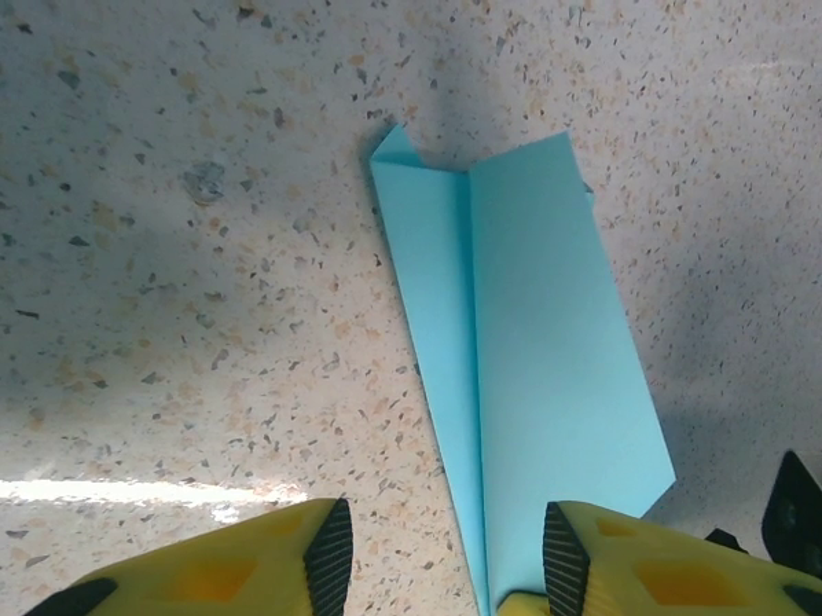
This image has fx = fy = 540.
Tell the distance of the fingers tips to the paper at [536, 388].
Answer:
Approximately 6.3 centimeters.
